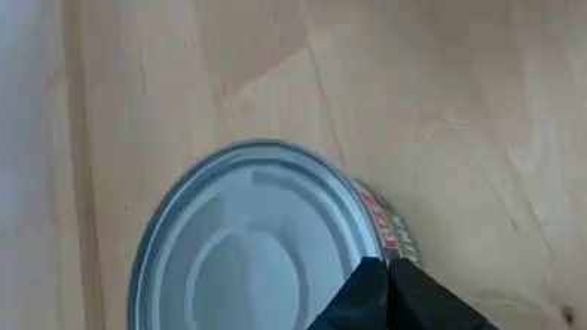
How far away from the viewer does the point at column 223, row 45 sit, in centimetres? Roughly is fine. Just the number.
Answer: 19
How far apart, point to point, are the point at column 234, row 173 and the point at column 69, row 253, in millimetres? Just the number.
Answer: 117
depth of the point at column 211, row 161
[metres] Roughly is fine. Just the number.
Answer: 0.14
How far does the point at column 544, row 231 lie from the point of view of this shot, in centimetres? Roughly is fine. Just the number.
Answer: 11
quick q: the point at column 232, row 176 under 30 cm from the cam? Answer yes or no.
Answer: Yes
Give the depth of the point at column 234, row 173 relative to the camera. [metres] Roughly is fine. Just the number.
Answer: 0.13
